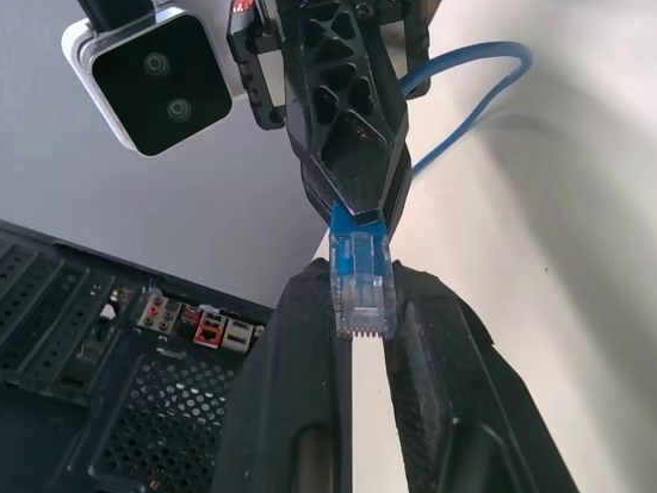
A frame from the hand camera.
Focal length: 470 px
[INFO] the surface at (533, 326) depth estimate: 7.5 in
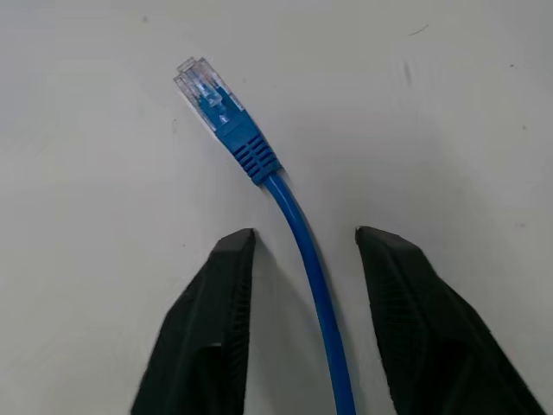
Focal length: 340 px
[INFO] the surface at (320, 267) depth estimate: 4.1 in
